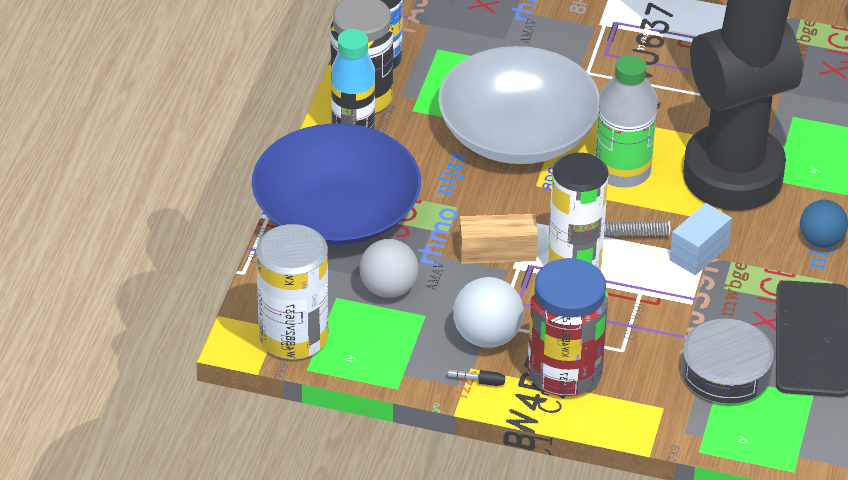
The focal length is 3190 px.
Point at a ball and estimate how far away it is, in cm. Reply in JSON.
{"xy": [488, 312], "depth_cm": 298.2}
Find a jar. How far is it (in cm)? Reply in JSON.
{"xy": [567, 327], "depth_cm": 291.2}
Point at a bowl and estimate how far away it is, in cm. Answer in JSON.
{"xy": [519, 104], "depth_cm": 326.7}
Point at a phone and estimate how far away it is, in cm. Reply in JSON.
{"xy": [812, 338], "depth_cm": 303.2}
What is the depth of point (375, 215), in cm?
314.8
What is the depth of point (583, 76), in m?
3.246
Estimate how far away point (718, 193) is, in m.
3.150
